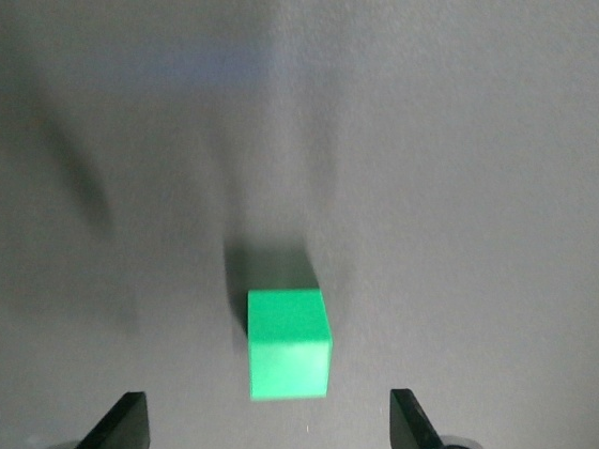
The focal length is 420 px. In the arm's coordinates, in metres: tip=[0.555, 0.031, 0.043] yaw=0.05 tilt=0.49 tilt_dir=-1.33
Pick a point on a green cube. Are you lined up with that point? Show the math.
Green cube: pixel (289, 331)
Spot straight below the gripper: (268, 382)
Error right in the image ≈ 0.011 m
Error up in the image ≈ 0.021 m
Image right, in the arm's axes = (cos(yaw), sin(yaw)) = (cos(0.05), sin(0.05)) = (0.999, 0.050)
Image up, in the arm's axes = (-sin(yaw), cos(yaw)) = (-0.050, 0.999)
Move = error right × image right + error up × image up = 0.011 × (0.999, 0.050) + 0.021 × (-0.050, 0.999) = (0.010, 0.022) m
Target = tip + move = (0.555, 0.031) + (0.010, 0.022) = (0.565, 0.053) m
Length of the move = √(0.010² + 0.022²) = 0.024 m
Lined up (within 0.02 m)? 0.024 ≥ 0.02, so no
